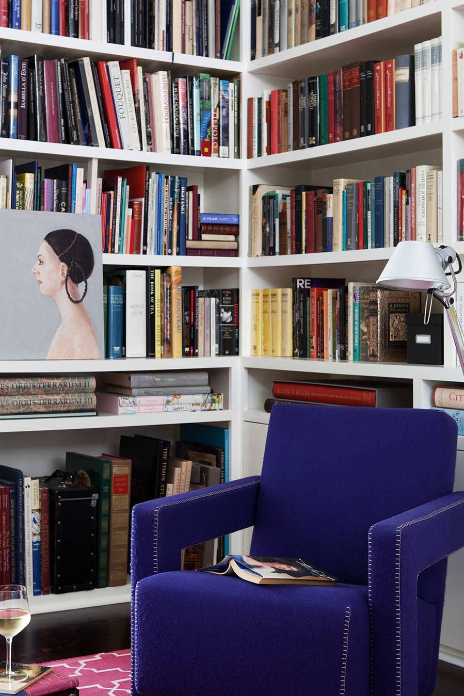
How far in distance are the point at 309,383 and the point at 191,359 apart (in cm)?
54

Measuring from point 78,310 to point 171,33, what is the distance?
117 cm

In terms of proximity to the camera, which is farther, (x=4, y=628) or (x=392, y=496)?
(x=392, y=496)

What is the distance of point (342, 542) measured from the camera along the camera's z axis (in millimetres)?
2774

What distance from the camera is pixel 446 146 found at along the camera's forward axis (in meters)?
3.13

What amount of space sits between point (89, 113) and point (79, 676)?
2000mm

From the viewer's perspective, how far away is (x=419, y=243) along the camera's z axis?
245 cm

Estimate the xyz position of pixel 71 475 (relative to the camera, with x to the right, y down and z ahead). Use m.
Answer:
(-0.62, 0.49, 3.90)

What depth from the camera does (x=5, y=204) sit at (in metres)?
3.56

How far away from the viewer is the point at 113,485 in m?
3.75

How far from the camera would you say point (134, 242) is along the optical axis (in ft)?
12.6

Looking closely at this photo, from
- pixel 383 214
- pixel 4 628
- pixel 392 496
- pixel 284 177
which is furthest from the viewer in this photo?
pixel 284 177

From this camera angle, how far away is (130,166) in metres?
4.05

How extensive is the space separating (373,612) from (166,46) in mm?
2483

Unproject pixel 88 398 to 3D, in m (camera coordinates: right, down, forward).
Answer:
(-0.53, 0.19, 3.71)

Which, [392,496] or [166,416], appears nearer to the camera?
[392,496]

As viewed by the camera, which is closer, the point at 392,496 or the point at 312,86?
the point at 392,496

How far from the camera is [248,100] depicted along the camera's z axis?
4069 mm

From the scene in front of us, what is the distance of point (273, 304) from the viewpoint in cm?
395

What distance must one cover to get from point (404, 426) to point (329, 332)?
36.7 inches

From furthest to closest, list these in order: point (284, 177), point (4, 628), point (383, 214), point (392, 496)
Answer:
point (284, 177)
point (383, 214)
point (392, 496)
point (4, 628)

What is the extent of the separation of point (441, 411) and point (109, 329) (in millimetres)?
1508

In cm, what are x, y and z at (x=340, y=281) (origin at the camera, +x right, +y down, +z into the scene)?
(42, -26, 387)
